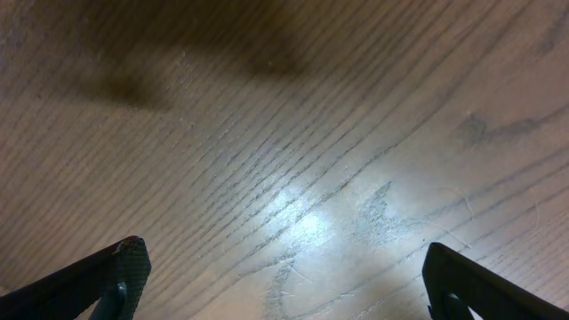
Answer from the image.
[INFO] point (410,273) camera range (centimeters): 19.0
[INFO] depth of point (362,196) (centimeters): 16.7
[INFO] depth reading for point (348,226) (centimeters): 17.3
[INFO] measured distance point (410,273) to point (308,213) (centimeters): 8.5
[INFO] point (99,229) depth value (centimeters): 16.4
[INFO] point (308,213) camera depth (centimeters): 16.8
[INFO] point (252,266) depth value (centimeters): 17.9
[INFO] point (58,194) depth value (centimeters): 15.4
